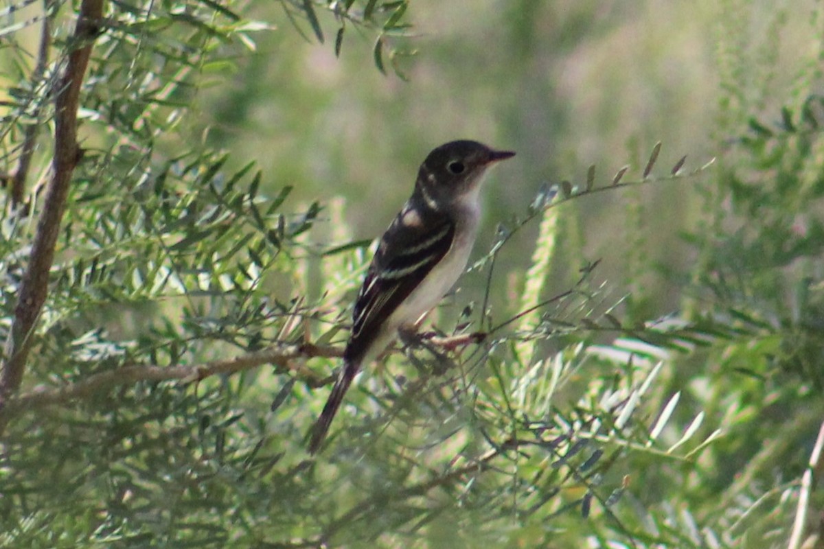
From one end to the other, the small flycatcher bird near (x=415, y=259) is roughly 12.6 cm.
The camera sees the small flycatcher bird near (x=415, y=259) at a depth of 59.5 cm.
